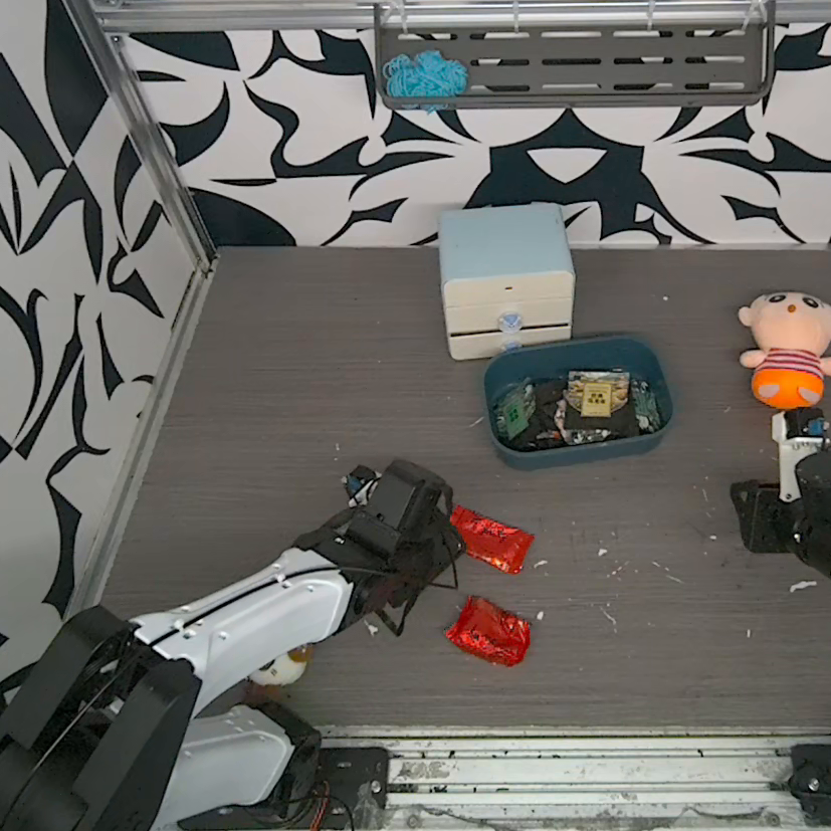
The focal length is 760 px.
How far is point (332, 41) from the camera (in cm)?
99.0
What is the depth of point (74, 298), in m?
0.937
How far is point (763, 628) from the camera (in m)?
0.858
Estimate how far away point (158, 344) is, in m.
1.168
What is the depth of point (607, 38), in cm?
95.3
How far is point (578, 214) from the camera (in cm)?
121.4
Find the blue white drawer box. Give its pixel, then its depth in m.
(509, 275), 0.984 m
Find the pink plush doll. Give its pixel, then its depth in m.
(791, 364), 1.011 m
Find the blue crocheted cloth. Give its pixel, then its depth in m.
(428, 77), 0.925 m
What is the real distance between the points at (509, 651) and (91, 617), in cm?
46.7
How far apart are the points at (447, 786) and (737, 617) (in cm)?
35.9
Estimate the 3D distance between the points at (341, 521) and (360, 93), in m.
0.599
